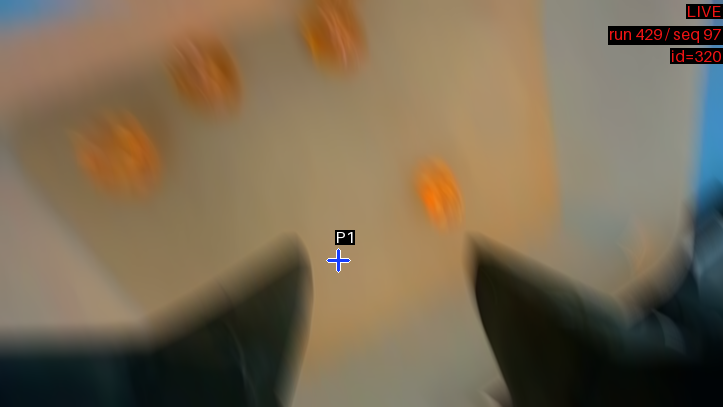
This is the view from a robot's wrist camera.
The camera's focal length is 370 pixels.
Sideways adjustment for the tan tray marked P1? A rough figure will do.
left: 2cm
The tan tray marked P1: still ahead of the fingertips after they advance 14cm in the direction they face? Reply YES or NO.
NO
